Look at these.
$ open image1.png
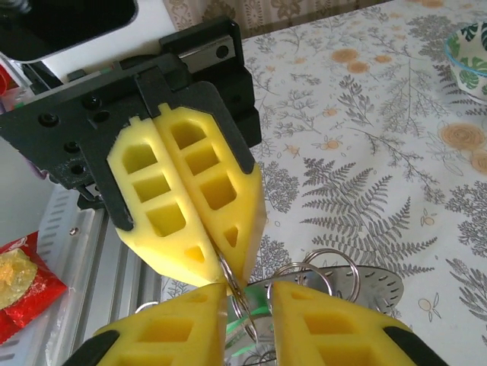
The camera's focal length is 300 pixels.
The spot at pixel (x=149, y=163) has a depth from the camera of 10.8 centimetres.
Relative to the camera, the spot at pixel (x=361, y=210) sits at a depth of 27.3 centimetres.
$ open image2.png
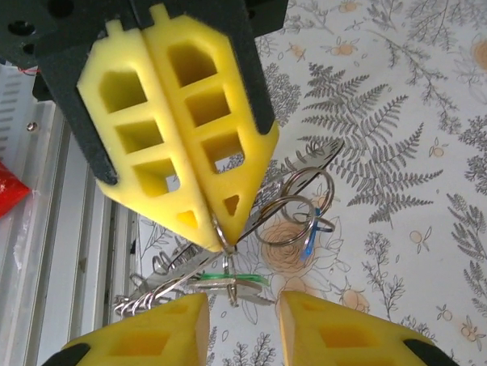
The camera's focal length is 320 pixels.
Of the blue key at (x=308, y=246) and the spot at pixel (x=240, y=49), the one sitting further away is the blue key at (x=308, y=246).
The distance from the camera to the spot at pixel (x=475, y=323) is 19.7 centimetres.
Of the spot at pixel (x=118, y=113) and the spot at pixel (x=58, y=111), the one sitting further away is the spot at pixel (x=58, y=111).
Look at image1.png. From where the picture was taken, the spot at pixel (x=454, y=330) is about 19.9 centimetres away.
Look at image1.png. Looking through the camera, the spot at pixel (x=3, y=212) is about 37.1 centimetres away.
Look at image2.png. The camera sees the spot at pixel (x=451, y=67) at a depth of 27.7 centimetres.
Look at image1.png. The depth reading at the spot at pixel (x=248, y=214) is 9.8 centimetres.
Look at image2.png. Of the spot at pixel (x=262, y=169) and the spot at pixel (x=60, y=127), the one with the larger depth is the spot at pixel (x=60, y=127).
